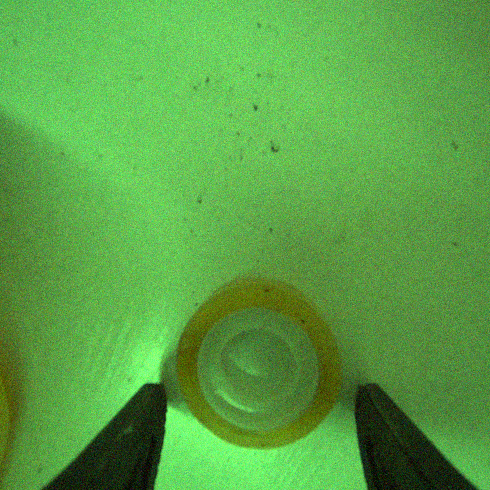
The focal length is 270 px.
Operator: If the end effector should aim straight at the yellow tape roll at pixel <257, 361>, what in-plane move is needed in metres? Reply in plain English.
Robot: I'd say 0.005 m to the left and 0.010 m up.
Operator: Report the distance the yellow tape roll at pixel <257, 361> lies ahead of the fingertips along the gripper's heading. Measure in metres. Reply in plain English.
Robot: 0.007 m or so.
